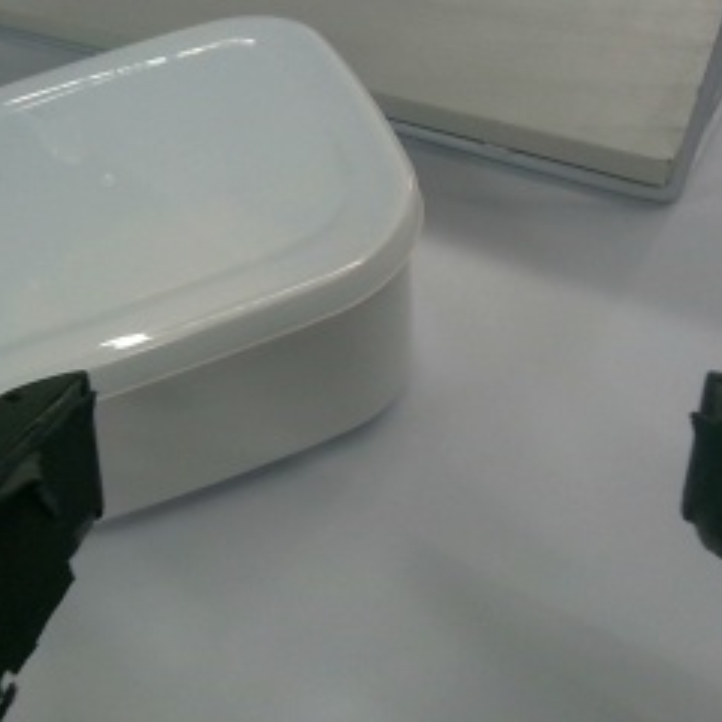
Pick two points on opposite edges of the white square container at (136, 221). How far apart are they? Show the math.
Physical size ~ 12.0 cm
Edge pixels: (50, 72), (189, 489)
Apparent size = sqrt((189 - 50)**2 + (489 - 72)**2) = 440 px
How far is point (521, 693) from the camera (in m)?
0.134
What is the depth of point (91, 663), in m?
0.150
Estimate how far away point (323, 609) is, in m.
0.150
